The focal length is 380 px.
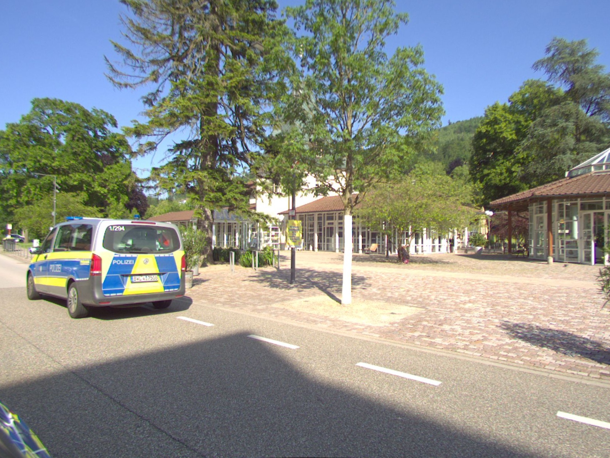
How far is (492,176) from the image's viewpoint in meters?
49.7

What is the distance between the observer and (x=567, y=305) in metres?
8.03

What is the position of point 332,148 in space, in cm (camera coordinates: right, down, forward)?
(62, -174, 844)

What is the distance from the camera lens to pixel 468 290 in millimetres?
10367

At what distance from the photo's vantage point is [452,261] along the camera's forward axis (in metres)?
22.1

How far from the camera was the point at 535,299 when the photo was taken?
29.0 feet

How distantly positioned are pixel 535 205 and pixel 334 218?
48.9ft

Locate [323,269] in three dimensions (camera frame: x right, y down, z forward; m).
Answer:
(0.84, 1.75, 17.06)

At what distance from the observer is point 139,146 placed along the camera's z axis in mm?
19345

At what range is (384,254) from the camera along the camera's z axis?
28193 mm

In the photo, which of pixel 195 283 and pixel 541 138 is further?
pixel 541 138

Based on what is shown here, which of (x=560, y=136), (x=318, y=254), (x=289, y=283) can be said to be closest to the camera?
(x=289, y=283)

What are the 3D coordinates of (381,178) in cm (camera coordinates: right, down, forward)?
(162, -104, 803)

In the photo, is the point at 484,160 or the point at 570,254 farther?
the point at 484,160

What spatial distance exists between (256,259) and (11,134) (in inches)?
2016

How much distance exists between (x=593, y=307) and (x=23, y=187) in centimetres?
6615

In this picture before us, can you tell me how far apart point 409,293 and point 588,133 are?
40.1 metres

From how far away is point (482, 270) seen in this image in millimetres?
16132

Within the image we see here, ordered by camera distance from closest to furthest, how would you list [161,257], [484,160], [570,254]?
[161,257] < [570,254] < [484,160]

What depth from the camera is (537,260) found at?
20.9 m

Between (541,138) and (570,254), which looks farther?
(541,138)

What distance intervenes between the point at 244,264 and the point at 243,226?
59.9 ft

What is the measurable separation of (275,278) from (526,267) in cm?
1236
